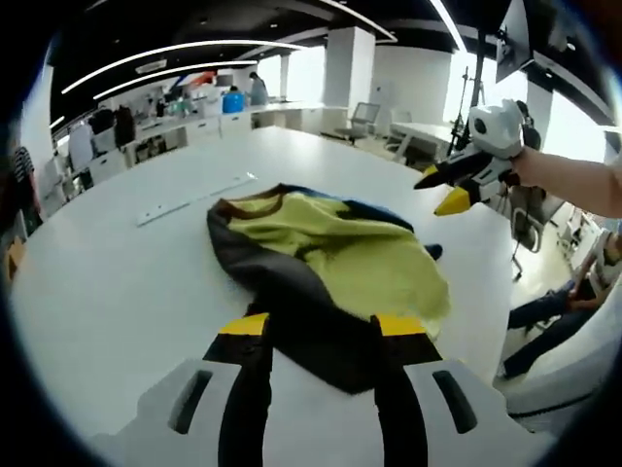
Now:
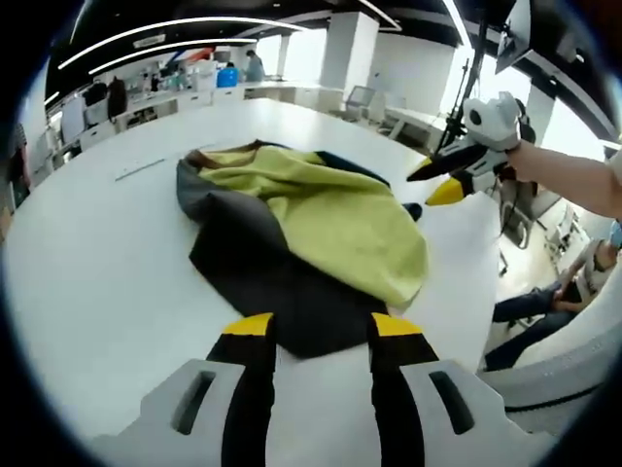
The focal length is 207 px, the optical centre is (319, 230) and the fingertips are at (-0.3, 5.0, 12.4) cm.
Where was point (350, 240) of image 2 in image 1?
[383, 288]
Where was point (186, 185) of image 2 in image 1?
[222, 242]
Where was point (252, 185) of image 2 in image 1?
[288, 240]
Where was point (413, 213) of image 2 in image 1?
[434, 253]
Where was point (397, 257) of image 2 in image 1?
[423, 300]
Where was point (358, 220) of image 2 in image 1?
[387, 267]
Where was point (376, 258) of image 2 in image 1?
[406, 303]
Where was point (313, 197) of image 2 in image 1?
[345, 247]
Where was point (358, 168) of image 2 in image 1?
[384, 216]
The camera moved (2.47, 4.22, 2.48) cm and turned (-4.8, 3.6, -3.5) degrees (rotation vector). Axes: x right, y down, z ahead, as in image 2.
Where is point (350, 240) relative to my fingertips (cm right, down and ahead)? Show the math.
Match in image 1: (383, 288)
Lens distortion: too large to triangulate
Depth by eye ≈ 20.9 cm
Right of the camera = (x − centre x) × depth / focal length = (350 − 319) × 20.9 / 207 = 3.1 cm
Down from the camera = (y − centre y) × depth / focal length = (240 − 230) × 20.9 / 207 = 1.0 cm
Offset = (right, down, depth) − fingertips = (3.1, 1.0, 20.9) − (-0.3, 5.0, 12.4) = (3.4, -4.0, 8.5) cm
Is that point where the fingertips would close? no
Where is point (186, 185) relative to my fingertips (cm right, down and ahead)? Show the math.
Match in image 1: (222, 242)
Lens distortion: too large to triangulate
Depth by eye ≈ 21.7 cm
Right of the camera ≈ -16.9 cm
Down from the camera ≈ -5.7 cm
Offset = (right, down, depth) − fingertips = (-16.9, -5.7, 21.7) − (-0.3, 5.0, 12.4) = (-16.6, -10.7, 9.3) cm
Is that point where the fingertips would close? no
